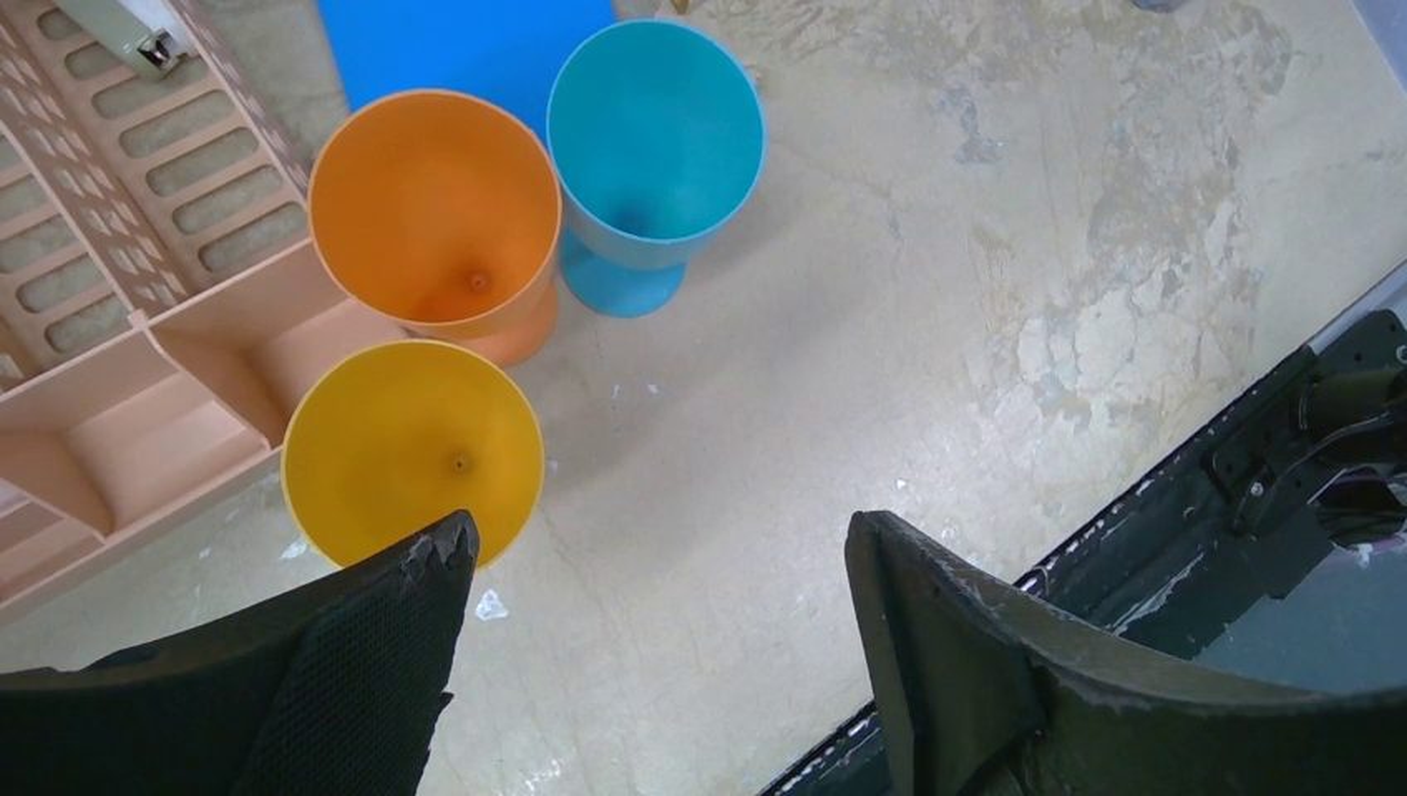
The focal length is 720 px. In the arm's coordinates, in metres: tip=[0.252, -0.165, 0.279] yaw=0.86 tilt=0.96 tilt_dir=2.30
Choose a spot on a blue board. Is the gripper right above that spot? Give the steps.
Blue board: pixel (485, 48)
Going straight down, the gripper lands at: (612, 500)
Gap right in the picture ≈ -0.079 m
Gap up in the picture ≈ 0.256 m
Picture right, in the arm's axes = (cos(yaw), sin(yaw)) = (cos(0.86), sin(0.86)) = (0.652, 0.758)
Picture up, in the arm's axes = (-sin(yaw), cos(yaw)) = (-0.758, 0.652)
Move = gap right · picture right + gap up · picture up = -0.079 · (0.652, 0.758) + 0.256 · (-0.758, 0.652) = (-0.246, 0.107) m
New position = tip + move = (0.252, -0.165) + (-0.246, 0.107) = (0.006, -0.058) m
Length of the move = √((-0.246)² + 0.107²) = 0.268 m
Lined up (within 0.02 m)? 0.268 ≥ 0.02, so no
